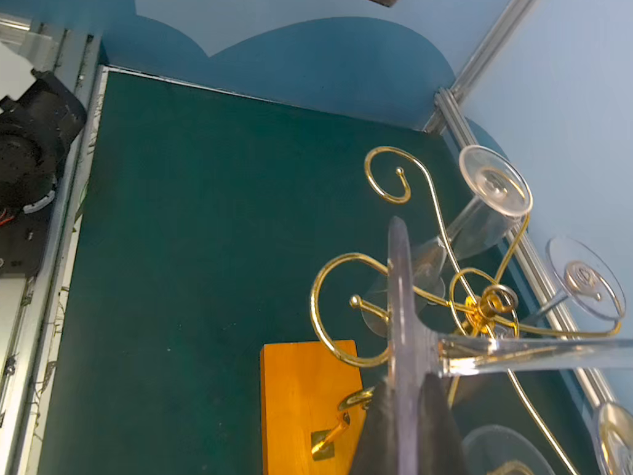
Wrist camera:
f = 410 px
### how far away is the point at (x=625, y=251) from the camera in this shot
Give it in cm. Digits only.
60.3

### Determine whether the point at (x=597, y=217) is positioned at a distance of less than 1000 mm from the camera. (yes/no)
Yes

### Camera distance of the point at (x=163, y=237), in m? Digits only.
0.588

